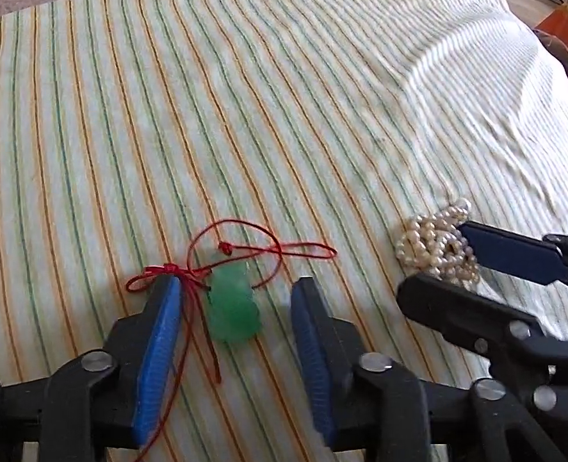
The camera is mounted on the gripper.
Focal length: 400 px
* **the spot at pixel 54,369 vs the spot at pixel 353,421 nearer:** spot at pixel 353,421
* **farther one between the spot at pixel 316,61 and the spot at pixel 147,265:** spot at pixel 316,61
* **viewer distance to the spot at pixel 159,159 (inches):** 5.5
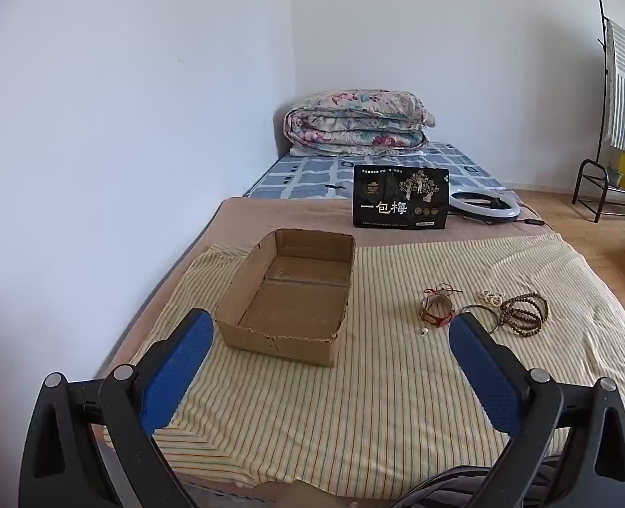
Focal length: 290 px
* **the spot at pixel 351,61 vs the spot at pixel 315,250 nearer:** spot at pixel 315,250
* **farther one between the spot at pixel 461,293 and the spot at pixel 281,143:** spot at pixel 281,143
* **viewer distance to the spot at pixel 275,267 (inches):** 22.0
